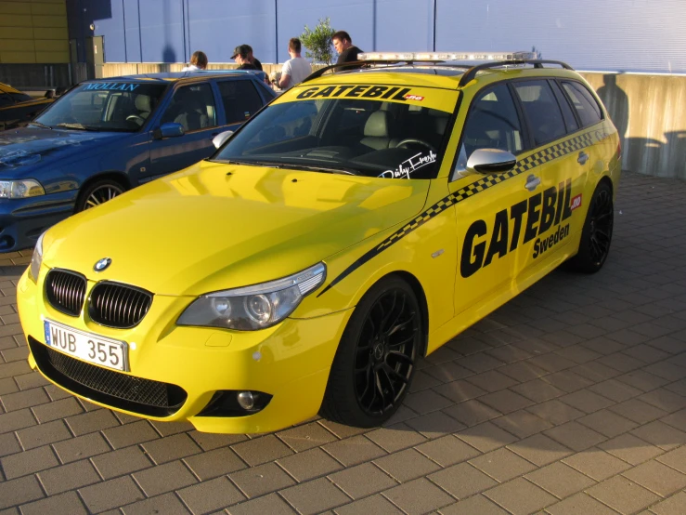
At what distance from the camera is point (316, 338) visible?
3205 millimetres

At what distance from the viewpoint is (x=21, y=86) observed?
35.7 meters

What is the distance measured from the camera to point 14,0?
34.8 meters

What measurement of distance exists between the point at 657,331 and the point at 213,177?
3.22 metres

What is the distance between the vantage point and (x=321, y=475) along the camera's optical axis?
3324 mm

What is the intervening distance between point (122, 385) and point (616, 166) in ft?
15.7

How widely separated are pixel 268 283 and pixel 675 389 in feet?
8.43

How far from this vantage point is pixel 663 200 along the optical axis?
9.42 metres

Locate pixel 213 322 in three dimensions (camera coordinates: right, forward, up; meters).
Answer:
(-0.55, 3.14, -0.28)

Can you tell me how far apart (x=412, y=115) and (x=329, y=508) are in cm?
246

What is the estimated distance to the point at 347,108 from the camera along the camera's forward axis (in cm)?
475

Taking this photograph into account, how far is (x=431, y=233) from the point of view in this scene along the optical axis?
12.7 ft

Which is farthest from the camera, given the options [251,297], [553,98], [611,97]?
[611,97]

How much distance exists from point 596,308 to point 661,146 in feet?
20.5

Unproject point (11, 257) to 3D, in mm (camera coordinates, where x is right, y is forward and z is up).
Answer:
(-3072, 6828, 4)

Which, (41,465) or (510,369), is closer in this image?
(41,465)

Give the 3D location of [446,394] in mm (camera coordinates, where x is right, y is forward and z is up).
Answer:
(579, 4141, -770)

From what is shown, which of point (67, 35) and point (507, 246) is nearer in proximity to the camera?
point (507, 246)

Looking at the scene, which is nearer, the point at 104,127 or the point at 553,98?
the point at 553,98

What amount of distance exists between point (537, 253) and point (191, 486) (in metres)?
2.94

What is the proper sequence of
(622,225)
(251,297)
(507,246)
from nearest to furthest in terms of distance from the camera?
(251,297)
(507,246)
(622,225)

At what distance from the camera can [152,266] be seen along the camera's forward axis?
130 inches

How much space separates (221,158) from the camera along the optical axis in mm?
4926
